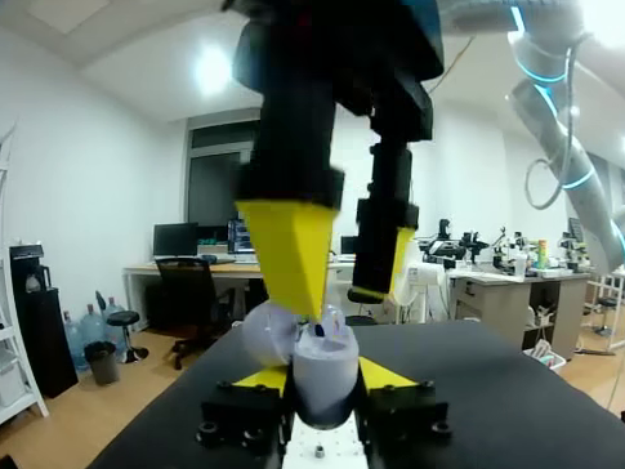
Estimate how far from the lens the spot at pixel x=518, y=159 is.
Options: 5.1 m | 10.7 m | 2.4 m
=> 2.4 m
Between the spot at pixel x=156, y=455 and the spot at pixel x=209, y=165, what's closest to the camera?
Options: the spot at pixel x=156, y=455 | the spot at pixel x=209, y=165
=> the spot at pixel x=156, y=455
Estimate the distance from the camera to the spot at pixel x=415, y=373.
Options: 1.0 m | 0.3 m | 0.6 m | 0.4 m
=> 0.4 m
